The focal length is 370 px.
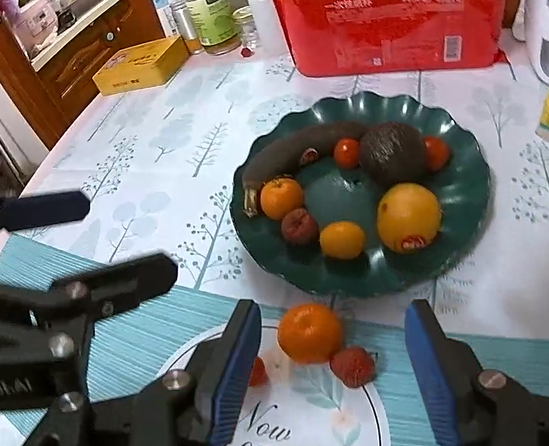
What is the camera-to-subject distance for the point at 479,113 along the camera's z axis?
35.9 cm

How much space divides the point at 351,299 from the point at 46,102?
54.82 inches

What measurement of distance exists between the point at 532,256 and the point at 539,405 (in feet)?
0.807

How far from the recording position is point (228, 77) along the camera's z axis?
0.546m

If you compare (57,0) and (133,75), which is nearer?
(133,75)

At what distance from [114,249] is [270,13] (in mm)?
395

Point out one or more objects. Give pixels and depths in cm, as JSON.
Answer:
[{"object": "dark green scalloped plate", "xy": [469, 207], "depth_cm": 27.5}, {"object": "tangerine", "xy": [309, 332], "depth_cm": 24.4}, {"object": "red lychee", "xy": [351, 366], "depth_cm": 22.8}]

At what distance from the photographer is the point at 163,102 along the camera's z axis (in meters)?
0.562

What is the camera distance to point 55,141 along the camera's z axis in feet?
4.128

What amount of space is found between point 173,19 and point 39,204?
22.20 inches

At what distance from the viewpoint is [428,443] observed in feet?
0.668

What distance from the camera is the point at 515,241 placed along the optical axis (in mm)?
265

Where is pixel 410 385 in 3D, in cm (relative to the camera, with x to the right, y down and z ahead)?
(9.3, 11.7, 23.2)

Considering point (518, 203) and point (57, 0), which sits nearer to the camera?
point (518, 203)

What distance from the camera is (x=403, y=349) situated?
9.78 inches

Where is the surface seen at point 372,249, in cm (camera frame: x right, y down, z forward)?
(8.1, 2.3, 29.8)

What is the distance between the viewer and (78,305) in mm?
105

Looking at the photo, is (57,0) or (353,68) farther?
(57,0)
